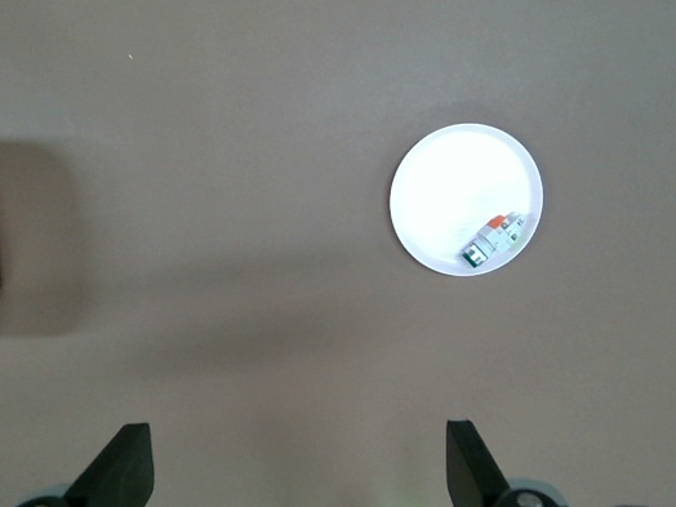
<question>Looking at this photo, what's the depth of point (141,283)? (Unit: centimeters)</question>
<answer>65</answer>
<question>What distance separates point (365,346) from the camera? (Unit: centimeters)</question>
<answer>66</answer>
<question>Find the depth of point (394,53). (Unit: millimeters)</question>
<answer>591</answer>
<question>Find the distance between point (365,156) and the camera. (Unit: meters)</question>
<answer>0.61</answer>
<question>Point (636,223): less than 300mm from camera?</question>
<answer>no</answer>
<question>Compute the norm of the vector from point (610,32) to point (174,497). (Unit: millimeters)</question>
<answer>827</answer>
